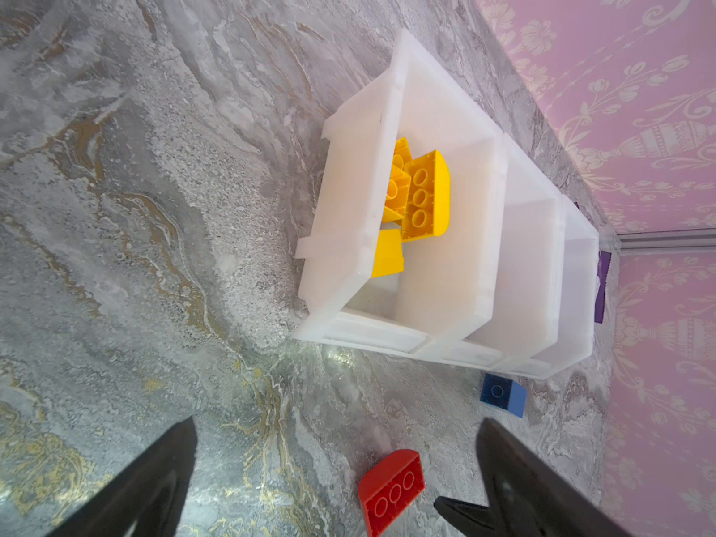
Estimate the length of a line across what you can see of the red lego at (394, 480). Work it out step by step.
True size ≈ 6.2 cm
Edges: (364, 513), (419, 456)
Size in pixels = √((419 - 364)² + (513 - 456)²) = 79 px
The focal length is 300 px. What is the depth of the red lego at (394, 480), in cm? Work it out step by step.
Depth = focal length × true size / size in pixels = 300 × 6.2 / 79 = 23.5 cm
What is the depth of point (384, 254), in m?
0.226
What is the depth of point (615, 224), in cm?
72.6
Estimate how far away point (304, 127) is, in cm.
22.9
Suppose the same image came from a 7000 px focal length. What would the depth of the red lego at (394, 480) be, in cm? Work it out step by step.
Depth = focal length × true size / size in pixels = 7000 × 6.2 / 79 = 549.4 cm
